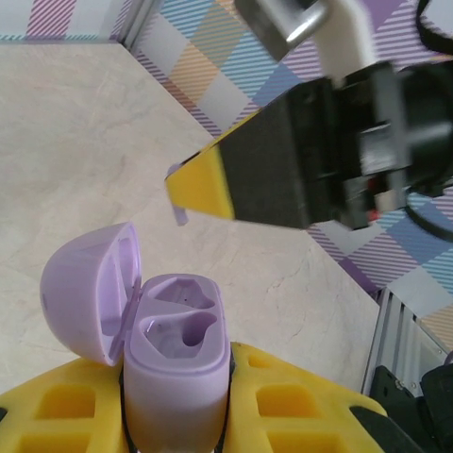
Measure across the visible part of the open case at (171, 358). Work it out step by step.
Physical size ≈ 4.6 cm
Edges: (81, 236), (222, 426)
Size in the image = sqrt((222 - 81)^2 + (426 - 236)^2) = 237 px
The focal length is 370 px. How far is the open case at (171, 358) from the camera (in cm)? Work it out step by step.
Depth = focal length * physical size / size in the image = 370 * 4.6 / 237 = 7.2 cm
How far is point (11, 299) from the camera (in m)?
0.328
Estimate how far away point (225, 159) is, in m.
0.163
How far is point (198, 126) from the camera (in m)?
0.705
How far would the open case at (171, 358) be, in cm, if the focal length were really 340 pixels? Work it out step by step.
Depth = focal length * physical size / size in the image = 340 * 4.6 / 237 = 6.6 cm
